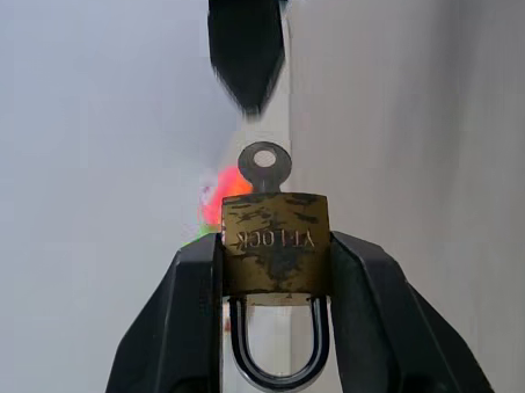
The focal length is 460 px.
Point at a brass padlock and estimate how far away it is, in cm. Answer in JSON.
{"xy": [275, 246], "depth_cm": 8.8}
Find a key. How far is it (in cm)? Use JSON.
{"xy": [265, 162], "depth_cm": 11.2}
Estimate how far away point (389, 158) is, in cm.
25.7
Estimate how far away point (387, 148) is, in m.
0.261
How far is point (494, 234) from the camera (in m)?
0.167
